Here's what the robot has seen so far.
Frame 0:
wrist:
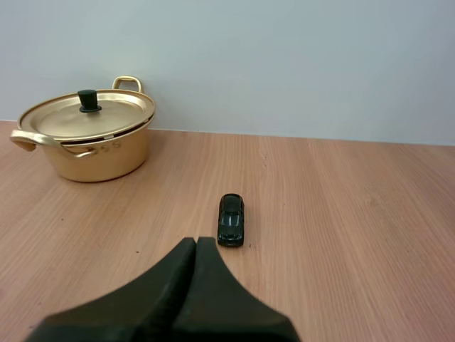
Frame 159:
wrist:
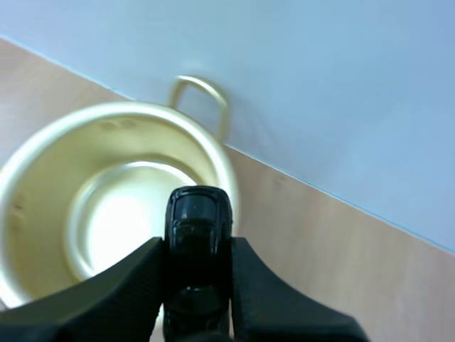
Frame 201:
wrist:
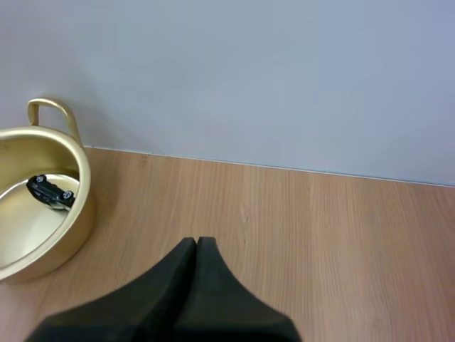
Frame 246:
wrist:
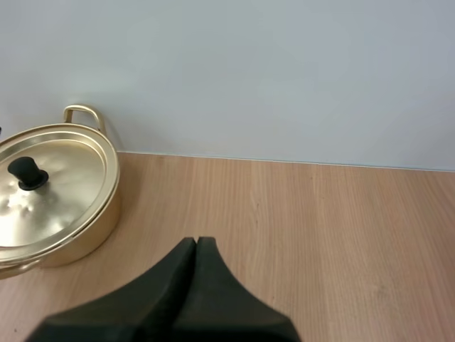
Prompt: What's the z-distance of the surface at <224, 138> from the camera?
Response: 36.7 cm.

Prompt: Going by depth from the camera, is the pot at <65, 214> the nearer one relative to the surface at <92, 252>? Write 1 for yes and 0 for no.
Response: 1

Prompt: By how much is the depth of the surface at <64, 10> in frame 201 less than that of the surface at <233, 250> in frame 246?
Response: 10.5 cm.

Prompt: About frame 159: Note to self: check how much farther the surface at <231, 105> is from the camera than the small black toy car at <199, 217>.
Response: 11.6 cm.

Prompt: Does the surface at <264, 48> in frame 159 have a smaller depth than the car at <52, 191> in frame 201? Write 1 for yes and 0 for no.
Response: 1

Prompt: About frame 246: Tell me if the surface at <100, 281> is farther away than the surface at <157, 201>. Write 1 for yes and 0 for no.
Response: 0

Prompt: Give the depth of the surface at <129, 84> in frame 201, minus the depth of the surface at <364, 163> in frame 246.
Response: -11.4 cm.

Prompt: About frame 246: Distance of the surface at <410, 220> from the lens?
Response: 33.5 cm.

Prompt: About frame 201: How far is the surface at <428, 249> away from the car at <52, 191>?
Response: 42.8 cm.

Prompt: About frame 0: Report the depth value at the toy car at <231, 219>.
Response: 28.3 cm.

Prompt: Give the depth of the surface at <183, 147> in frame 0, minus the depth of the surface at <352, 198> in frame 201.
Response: 10.5 cm.

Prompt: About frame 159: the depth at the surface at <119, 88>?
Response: 30.5 cm.

